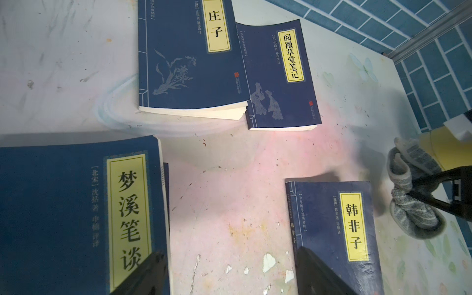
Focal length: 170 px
In 3D, how far are the fingertips from the cloth at column 411, row 221 in meters?

0.35

Would you say the book at column 321, row 219 is less than 0.4 meters from the gripper's fingertips? (Y/N)

Y

